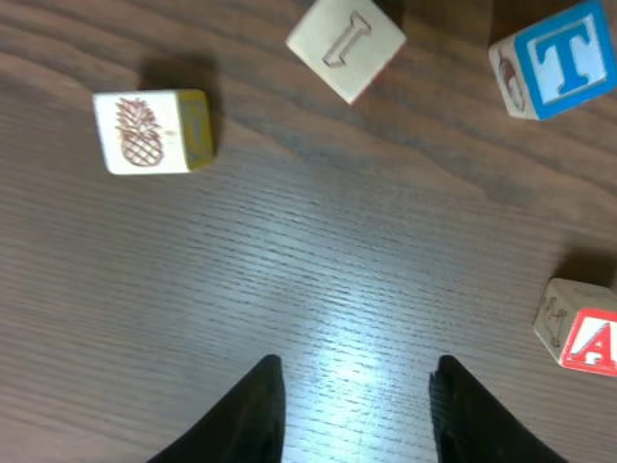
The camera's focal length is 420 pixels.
### Which way should the gripper move sideways to back away from the cube at 152,122, left or right, from the camera's view?
right

### To slide the block at 346,39 horizontally in the image until it touches the cube at 152,122, which way does the block at 346,39 move, left or right?
left

### Compared with the block at 346,39, does the cube at 152,122 have more room between it and the photo's bottom edge?
no

